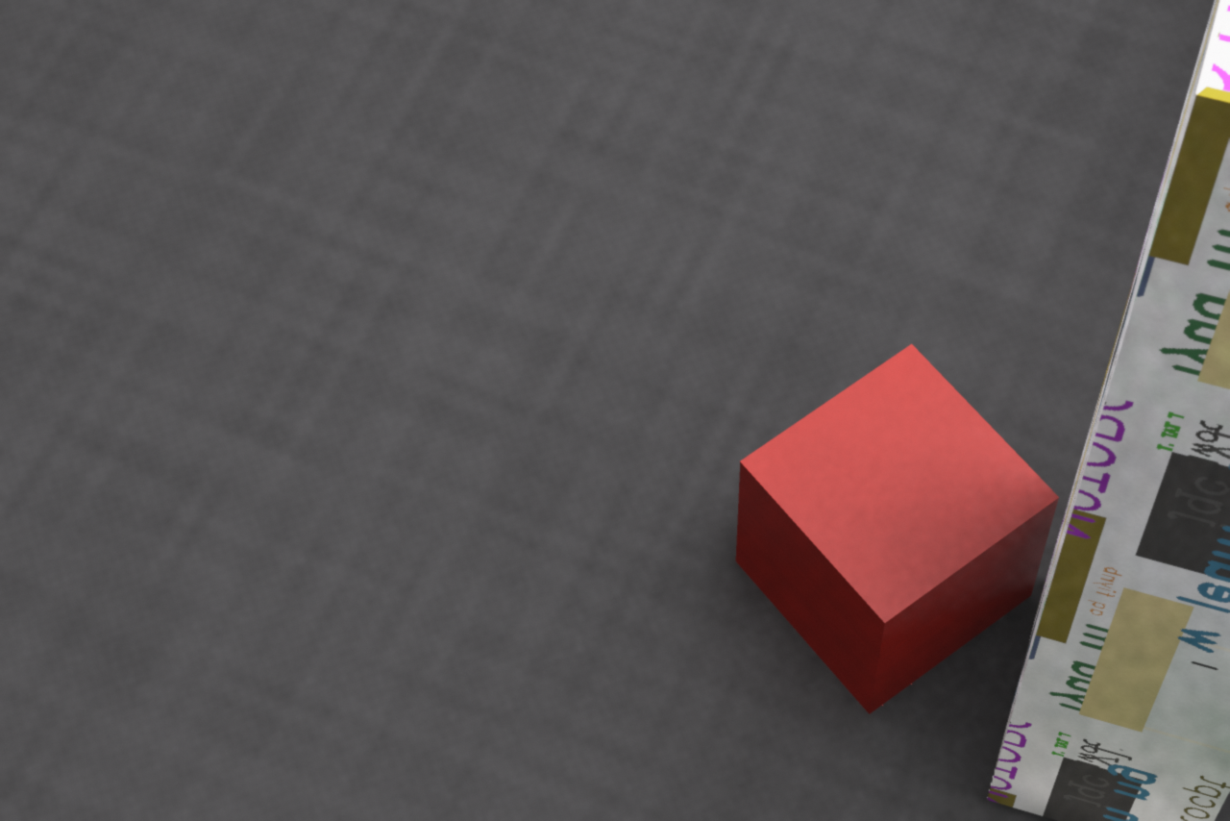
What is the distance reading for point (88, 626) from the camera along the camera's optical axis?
46.1 centimetres

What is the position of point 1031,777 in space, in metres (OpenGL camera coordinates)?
(0.071, -0.062, -0.424)

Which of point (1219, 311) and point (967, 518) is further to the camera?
point (967, 518)

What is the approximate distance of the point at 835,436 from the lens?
1.422 ft

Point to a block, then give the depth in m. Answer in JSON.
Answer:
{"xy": [891, 527], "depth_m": 0.425}

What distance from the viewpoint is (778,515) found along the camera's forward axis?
1.412 feet

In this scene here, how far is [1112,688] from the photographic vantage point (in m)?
0.386

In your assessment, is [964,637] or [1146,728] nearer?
[1146,728]

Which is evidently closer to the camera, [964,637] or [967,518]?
[967,518]

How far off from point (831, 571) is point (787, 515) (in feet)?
0.040

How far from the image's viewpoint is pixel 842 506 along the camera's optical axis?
42.7cm

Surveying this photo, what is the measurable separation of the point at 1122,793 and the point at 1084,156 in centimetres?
14.8

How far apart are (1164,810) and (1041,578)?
0.058 metres

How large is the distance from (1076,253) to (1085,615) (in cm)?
14.5

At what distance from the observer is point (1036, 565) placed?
1.470 ft

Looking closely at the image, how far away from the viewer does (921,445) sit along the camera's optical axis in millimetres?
432

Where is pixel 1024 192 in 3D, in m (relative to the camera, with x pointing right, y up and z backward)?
(0.083, 0.044, -0.505)

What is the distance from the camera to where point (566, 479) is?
0.475 metres
